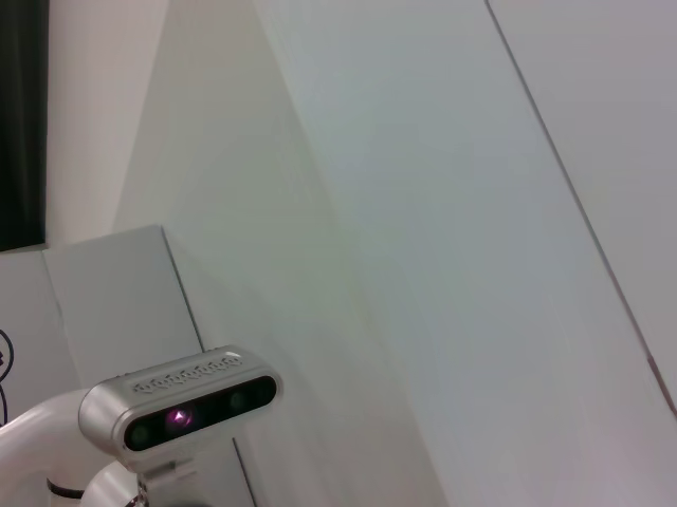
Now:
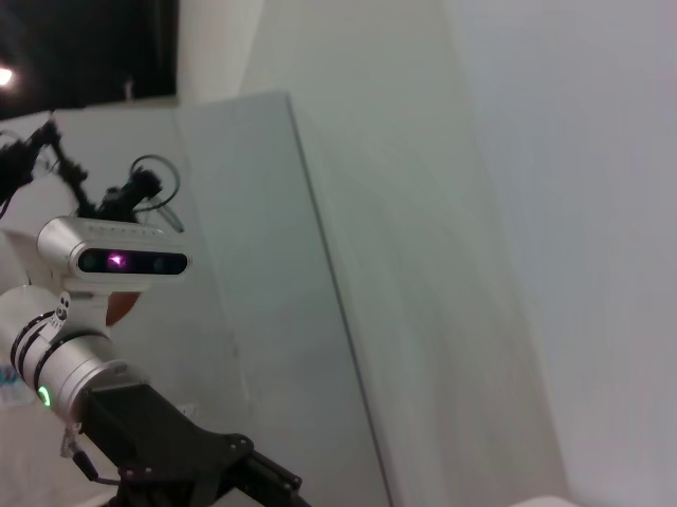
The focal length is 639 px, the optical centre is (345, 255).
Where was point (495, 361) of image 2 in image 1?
[396, 464]
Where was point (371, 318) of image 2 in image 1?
[269, 444]
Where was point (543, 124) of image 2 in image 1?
[400, 219]
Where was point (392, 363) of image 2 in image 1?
[296, 489]
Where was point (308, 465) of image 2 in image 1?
out of view
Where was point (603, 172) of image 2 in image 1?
[457, 255]
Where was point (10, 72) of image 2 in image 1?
out of view
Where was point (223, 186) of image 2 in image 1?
[100, 326]
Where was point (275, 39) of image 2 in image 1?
[146, 177]
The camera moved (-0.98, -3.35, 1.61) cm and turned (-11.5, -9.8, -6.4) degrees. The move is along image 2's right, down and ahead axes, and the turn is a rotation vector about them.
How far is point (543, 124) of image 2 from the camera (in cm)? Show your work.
In image 1: (400, 219)
Lens distortion: small
With the camera's turn undone = (400, 219) rotated by (11.5, 9.8, 6.4) degrees = (528, 97)
Disparity in y = 97 - 124 = -27 px
Pixels from centre = 97 - 255 = -158 px
Depth = (focal length * move down - pixels from centre * move ahead) / disparity = (639 * (-3.35) - (-158) * 1.61) / (-27) = (-2140.65 - (-254.38)) / (-27) = -1886.27 / (-27) = 69.9 cm
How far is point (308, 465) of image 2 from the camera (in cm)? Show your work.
In image 1: out of view, so can't triangulate
Depth by eye ≈ 199.6 cm
